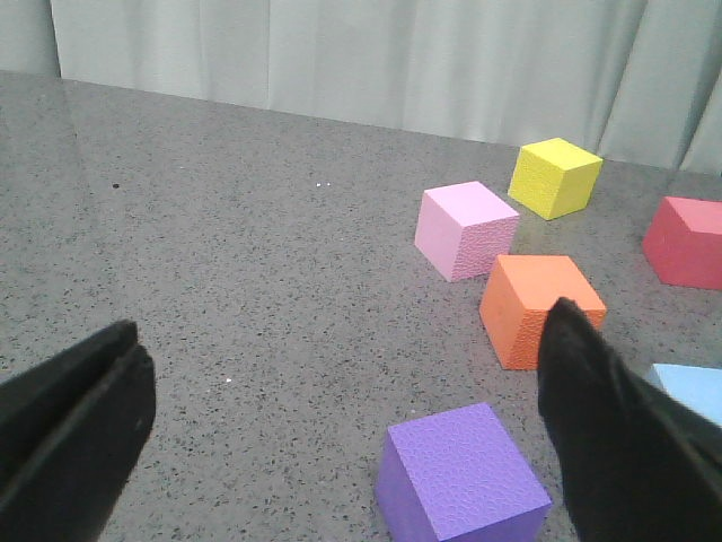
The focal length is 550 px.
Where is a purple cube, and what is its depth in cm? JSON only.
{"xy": [457, 475], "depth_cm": 26.6}
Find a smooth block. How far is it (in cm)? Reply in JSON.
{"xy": [690, 390], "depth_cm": 32.8}
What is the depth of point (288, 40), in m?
0.697
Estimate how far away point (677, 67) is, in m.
0.651
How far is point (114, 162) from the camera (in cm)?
59.7
